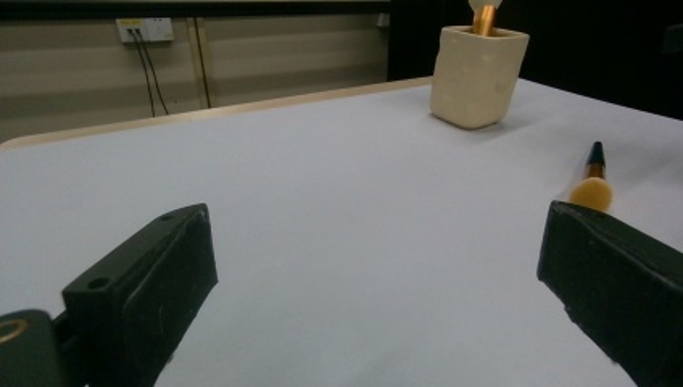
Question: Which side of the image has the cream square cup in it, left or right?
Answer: Right.

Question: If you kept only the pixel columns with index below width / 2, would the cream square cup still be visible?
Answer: No.

